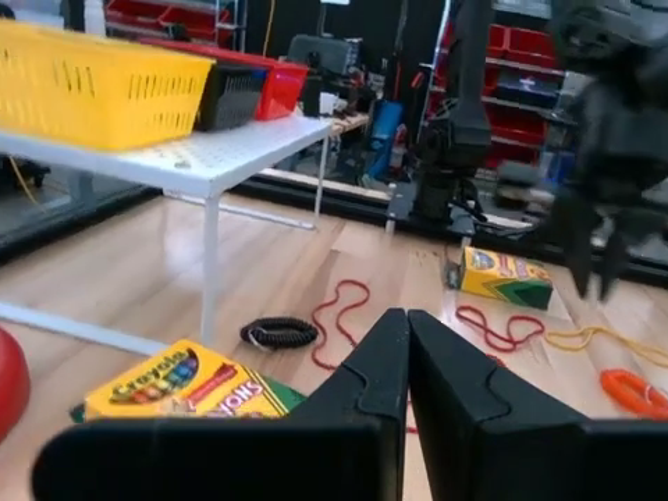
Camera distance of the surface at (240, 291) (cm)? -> 42.3
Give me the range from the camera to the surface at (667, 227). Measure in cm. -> 34.9
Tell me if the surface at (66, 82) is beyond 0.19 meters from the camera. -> yes
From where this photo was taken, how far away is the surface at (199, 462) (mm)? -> 36
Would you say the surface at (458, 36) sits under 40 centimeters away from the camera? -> no
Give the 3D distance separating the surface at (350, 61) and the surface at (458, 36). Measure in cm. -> 221.5
